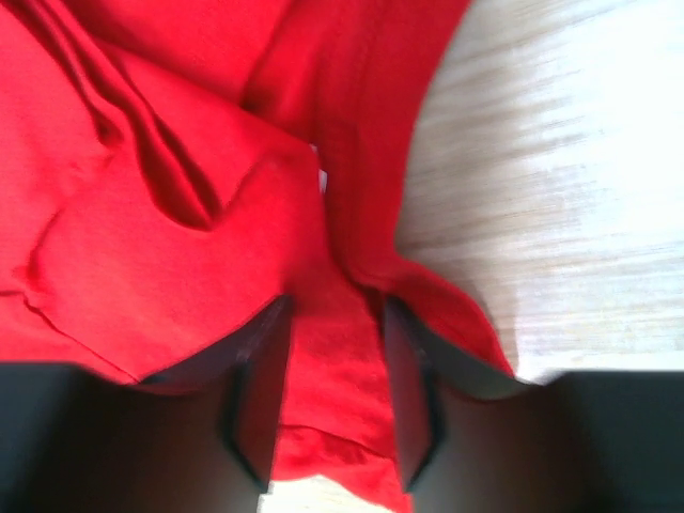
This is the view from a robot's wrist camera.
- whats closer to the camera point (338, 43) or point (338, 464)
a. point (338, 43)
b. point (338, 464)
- a. point (338, 43)
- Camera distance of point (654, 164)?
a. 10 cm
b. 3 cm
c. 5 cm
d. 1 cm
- a. 10 cm
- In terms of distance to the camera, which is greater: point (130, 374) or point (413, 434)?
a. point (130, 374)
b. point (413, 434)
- a. point (130, 374)
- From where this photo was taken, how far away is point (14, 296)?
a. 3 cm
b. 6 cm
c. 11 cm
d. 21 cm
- d. 21 cm
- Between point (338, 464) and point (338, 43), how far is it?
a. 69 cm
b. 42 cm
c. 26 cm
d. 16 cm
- d. 16 cm
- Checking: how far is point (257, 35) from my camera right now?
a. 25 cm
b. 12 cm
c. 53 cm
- b. 12 cm
